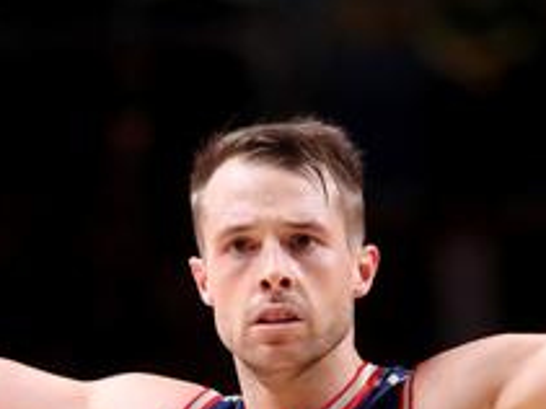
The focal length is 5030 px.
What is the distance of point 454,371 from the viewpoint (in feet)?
30.6

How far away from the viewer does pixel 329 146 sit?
977 cm

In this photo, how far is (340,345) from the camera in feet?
31.5

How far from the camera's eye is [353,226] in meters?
9.73

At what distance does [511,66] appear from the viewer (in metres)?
25.6

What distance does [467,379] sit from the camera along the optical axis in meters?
9.25
